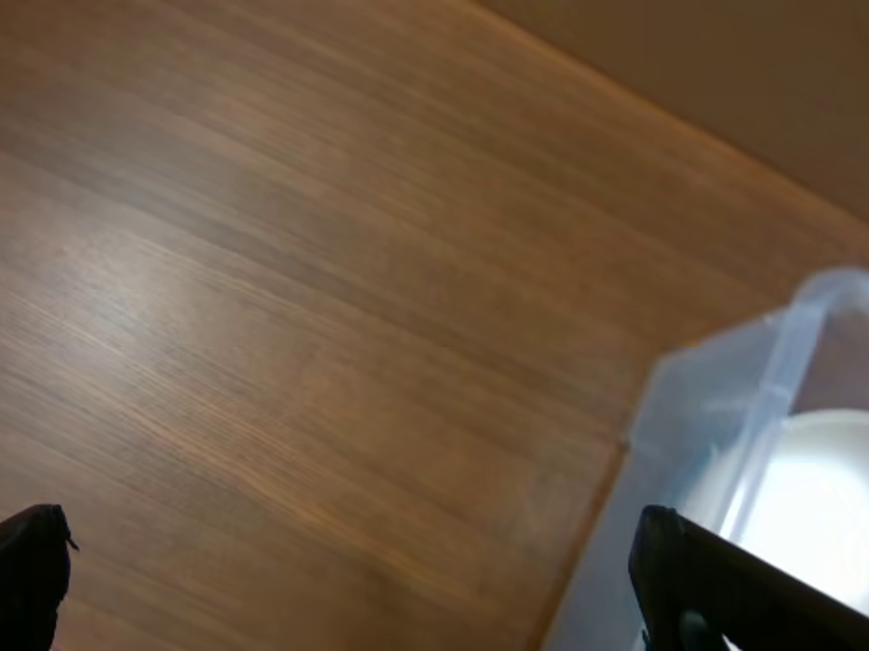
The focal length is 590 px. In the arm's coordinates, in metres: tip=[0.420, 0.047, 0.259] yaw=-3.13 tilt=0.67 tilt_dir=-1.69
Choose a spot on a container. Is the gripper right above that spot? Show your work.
Container: at (716, 389)
Where the gripper would land: (306, 471)
Gap right in the image ~ 0.210 m
Gap up in the image ~ 0.045 m
Image right, in the arm's axes = (cos(yaw), sin(yaw)) = (cos(-3.13), sin(-3.13)) = (-1.000, -0.012)
Image up, in the arm's axes = (-sin(yaw), cos(yaw)) = (0.012, -1.000)
Move = gap right * image right + gap up * image up = 0.210 * (-1.000, -0.012) + 0.045 * (0.012, -1.000) = (-0.209, -0.048) m
Goal = tip + move = (0.420, 0.047) + (-0.209, -0.048) = (0.211, -0.001) m
Distance to move = sqrt((-0.209)**2 + (-0.048)**2) = 0.214 m
Lined up (within 0.02 m)? 0.214 >= 0.02, so no
